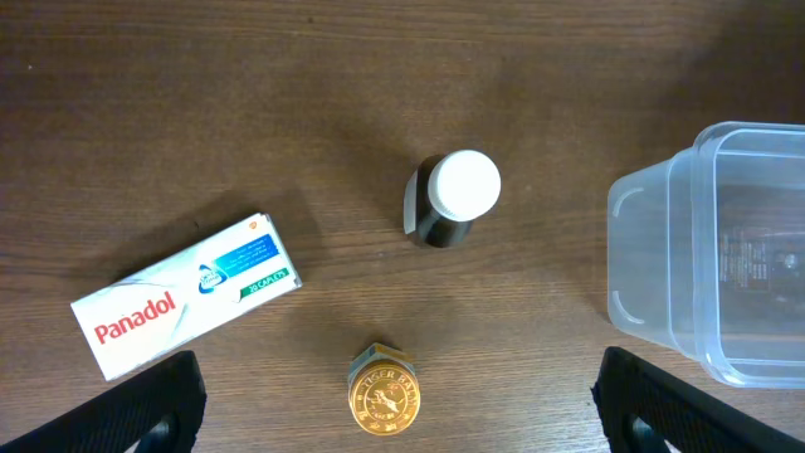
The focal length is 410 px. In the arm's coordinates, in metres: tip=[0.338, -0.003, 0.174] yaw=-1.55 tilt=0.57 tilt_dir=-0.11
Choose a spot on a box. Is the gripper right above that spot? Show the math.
Box: pixel (228, 274)
Where the gripper would land: (377, 305)
Offset right in the image ≈ -0.091 m
Offset up in the image ≈ 0.020 m
Image right, in the arm's axes = (cos(yaw), sin(yaw)) = (cos(-1.55), sin(-1.55)) = (0.021, -1.000)
Image up, in the arm's axes = (-sin(yaw), cos(yaw)) = (1.000, 0.021)
Move = offset right × image right + offset up × image up = -0.091 × (0.021, -1.000) + 0.020 × (1.000, 0.021) = (0.018, 0.091) m
Goal = tip + move = (0.338, -0.003) + (0.018, 0.091) = (0.356, 0.088) m
Distance to move = √(0.018² + 0.091²) = 0.093 m
Lined up (within 0.02 m)? 0.093 ≥ 0.02, so no
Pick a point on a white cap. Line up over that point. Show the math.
White cap: pixel (466, 176)
Where the gripper would land: (377, 305)
Offset right in the image ≈ 0.034 m
Offset up in the image ≈ 0.065 m
Image right, in the arm's axes = (cos(yaw), sin(yaw)) = (cos(-1.55), sin(-1.55)) = (0.021, -1.000)
Image up, in the arm's axes = (-sin(yaw), cos(yaw)) = (1.000, 0.021)
Move = offset right × image right + offset up × image up = 0.034 × (0.021, -1.000) + 0.065 × (1.000, 0.021) = (0.066, -0.033) m
Goal = tip + move = (0.338, -0.003) + (0.066, -0.033) = (0.404, -0.036) m
Distance to move = √(0.066² + (-0.033)²) = 0.074 m
Lined up to begin with (within 0.02 m)? 0.074 ≥ 0.02, so no
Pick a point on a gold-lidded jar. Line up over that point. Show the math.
Gold-lidded jar: pixel (384, 385)
Where the gripper would land: (377, 305)
Offset right in the image ≈ 0.003 m
Offset up in the image ≈ -0.039 m
Image right, in the arm's axes = (cos(yaw), sin(yaw)) = (cos(-1.55), sin(-1.55)) = (0.021, -1.000)
Image up, in the arm's axes = (-sin(yaw), cos(yaw)) = (1.000, 0.021)
Move = offset right × image right + offset up × image up = 0.003 × (0.021, -1.000) + (-0.039) × (1.000, 0.021) = (-0.039, -0.004) m
Goal = tip + move = (0.338, -0.003) + (-0.039, -0.004) = (0.299, -0.007) m
Distance to move = √((-0.039)² + (-0.004)²) = 0.039 m
Lined up to begin with (within 0.02 m)? 0.039 ≥ 0.02, so no
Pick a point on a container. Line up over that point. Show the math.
Container: pixel (706, 215)
Where the gripper would land: (377, 305)
Offset right in the image ≈ 0.166 m
Offset up in the image ≈ 0.054 m
Image right, in the arm's axes = (cos(yaw), sin(yaw)) = (cos(-1.55), sin(-1.55)) = (0.021, -1.000)
Image up, in the arm's axes = (-sin(yaw), cos(yaw)) = (1.000, 0.021)
Move = offset right × image right + offset up × image up = 0.166 × (0.021, -1.000) + 0.054 × (1.000, 0.021) = (0.057, -0.165) m
Goal = tip + move = (0.338, -0.003) + (0.057, -0.165) = (0.395, -0.168) m
Distance to move = √(0.057² + (-0.165)²) = 0.175 m
Lined up to begin with (within 0.02 m)? 0.175 ≥ 0.02, so no
